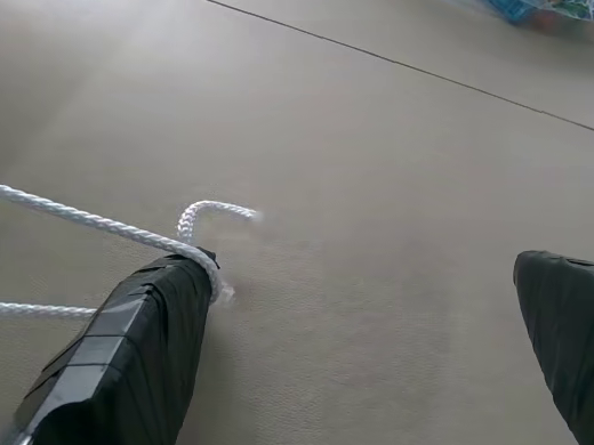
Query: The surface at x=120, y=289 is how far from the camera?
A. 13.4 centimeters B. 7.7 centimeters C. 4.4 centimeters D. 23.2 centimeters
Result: B. 7.7 centimeters
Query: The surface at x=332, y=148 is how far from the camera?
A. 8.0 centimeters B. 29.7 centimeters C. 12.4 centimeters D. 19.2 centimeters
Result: D. 19.2 centimeters
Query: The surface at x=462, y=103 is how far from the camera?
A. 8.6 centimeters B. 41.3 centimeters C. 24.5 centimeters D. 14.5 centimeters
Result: C. 24.5 centimeters
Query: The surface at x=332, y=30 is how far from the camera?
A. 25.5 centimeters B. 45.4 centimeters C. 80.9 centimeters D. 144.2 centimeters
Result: A. 25.5 centimeters
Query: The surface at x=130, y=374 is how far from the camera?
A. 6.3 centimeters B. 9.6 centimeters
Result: A. 6.3 centimeters
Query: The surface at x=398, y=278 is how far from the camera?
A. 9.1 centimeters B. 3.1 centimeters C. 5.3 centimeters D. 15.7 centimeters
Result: D. 15.7 centimeters
